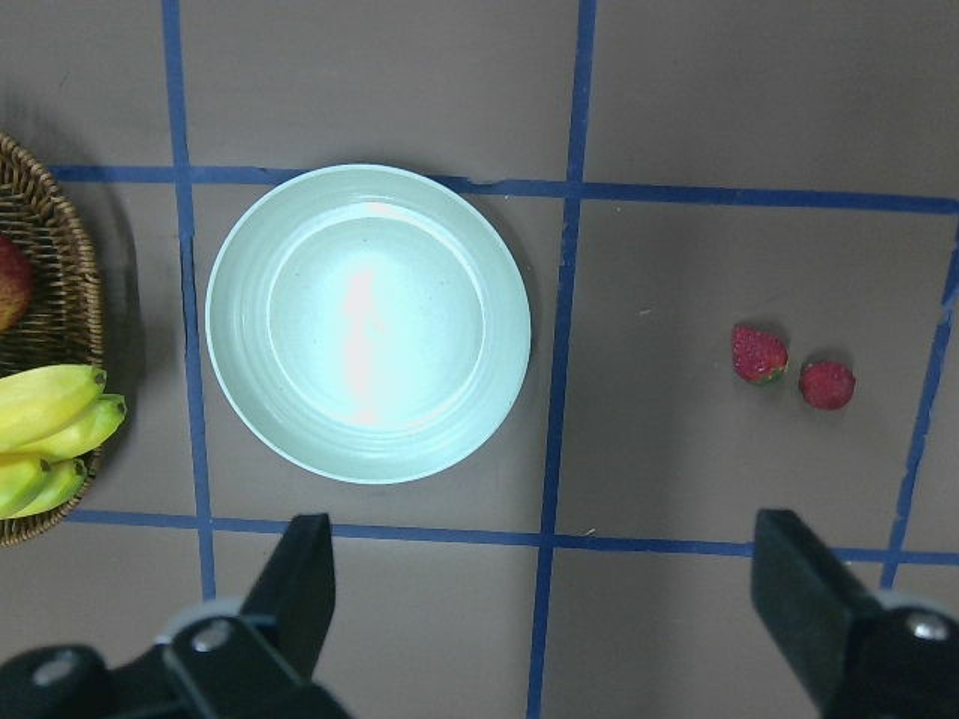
end effector approach offset of the pale mint-green plate seen at (x=367, y=307) = 11.1 inches
the pale mint-green plate seen at (x=367, y=307) left or right of hand = left
the pale mint-green plate seen at (x=367, y=307) height off gripper centerline, wrist view = up 0.5 inches
